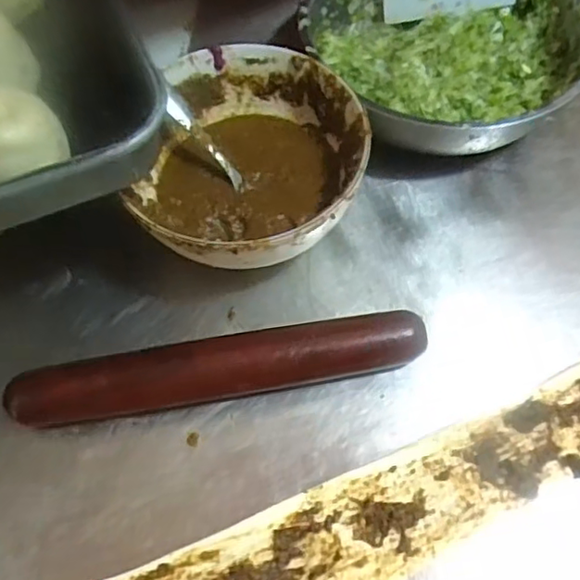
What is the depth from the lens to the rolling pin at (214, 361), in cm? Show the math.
Edge pixels: (3, 406), (426, 334)
True size parallel to the image plane ≈ 28.4 cm
Size in the image = √((426 - 3)² + (406 - 334)²) = 429 px
Focal length ≈ 610 px
Distance from the camera = focal length × true size / size in the image = 610 × 28.4 / 429 = 40.4 cm
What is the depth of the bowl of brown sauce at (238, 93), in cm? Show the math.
Edge pixels: (120, 193), (355, 193)
True size parallel to the image plane ≈ 17.3 cm
Size in the image = 355 - 120 = 235 px
Distance from the camera = focal length × true size / size in the image = 610 × 17.3 / 235 = 44.9 cm
